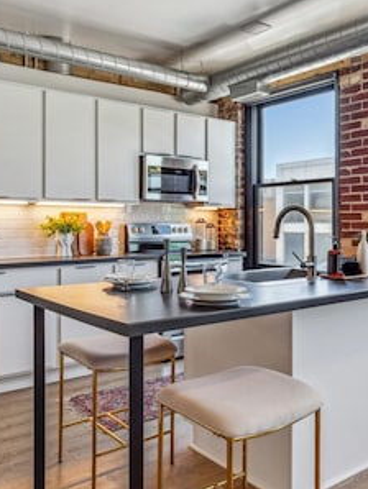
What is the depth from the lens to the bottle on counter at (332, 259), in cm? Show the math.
Edges: (334, 242), (333, 276)
True span parallel to the image plane ≈ 18.6 cm
Span in the image = sqrt((334 - 333)^2 + (276 - 242)^2) = 34 px
Focal length ≈ 520 px
Distance = focal length * true span / span in the image = 520 * 18.6 / 34 = 284.5 cm
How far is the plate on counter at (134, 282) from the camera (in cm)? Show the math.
Edges: (105, 280), (158, 283)
True span parallel to the image plane ≈ 23.9 cm
Span in the image = sqrt((158 - 105)^2 + (283 - 280)^2) = 53 px
Distance = focal length * true span / span in the image = 520 * 23.9 / 53 = 234.5 cm
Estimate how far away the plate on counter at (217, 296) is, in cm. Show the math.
Edges: (179, 294), (247, 294)
True span parallel to the image plane ≈ 25.3 cm
Span in the image = 247 - 179 = 68 px
Distance = focal length * true span / span in the image = 520 * 25.3 / 68 = 193.5 cm
